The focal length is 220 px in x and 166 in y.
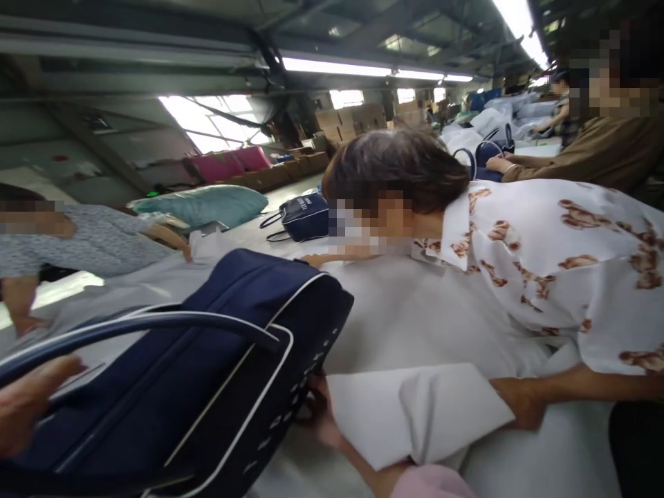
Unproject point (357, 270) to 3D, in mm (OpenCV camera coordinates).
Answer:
(101, 111, 840)

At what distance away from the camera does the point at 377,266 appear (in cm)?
81.7

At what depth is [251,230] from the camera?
147.6cm

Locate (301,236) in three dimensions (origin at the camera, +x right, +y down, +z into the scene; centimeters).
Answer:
(-15.1, -8.9, 118.1)

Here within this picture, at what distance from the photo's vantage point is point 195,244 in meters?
1.305

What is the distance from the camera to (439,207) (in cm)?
30.3

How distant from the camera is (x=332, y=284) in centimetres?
36.8

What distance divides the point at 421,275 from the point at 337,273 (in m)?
0.321

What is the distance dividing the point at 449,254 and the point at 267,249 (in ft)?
3.808

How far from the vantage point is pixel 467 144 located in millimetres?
1436

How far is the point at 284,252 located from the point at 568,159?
4.080ft

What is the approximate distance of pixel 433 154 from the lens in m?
0.266

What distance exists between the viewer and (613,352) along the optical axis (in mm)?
193

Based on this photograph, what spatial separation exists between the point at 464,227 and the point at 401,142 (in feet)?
0.606

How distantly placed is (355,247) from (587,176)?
2.509ft

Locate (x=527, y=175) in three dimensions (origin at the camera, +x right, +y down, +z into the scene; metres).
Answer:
(0.647, -0.327, 0.609)

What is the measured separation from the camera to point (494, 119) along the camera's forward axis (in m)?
1.884

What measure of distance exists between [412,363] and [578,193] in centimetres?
54.2
